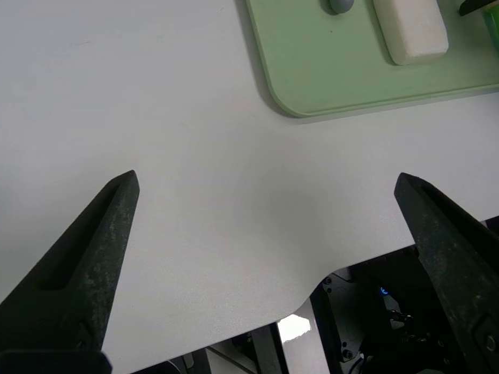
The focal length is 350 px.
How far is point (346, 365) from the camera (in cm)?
42.4
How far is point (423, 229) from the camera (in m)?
0.108
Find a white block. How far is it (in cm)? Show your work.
Position in the image: (410, 17)
Opposite edges: (383, 35), (441, 17)
Apparent size = √((441 − 383)² + (35 − 17)²) = 61 px
Real size ≈ 6.2 cm
Depth = focal length × real size / apparent size = 350 × 6.2 / 61 = 35.6 cm
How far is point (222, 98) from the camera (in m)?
0.307
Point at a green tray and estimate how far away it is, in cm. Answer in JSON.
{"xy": [334, 74], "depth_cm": 34.0}
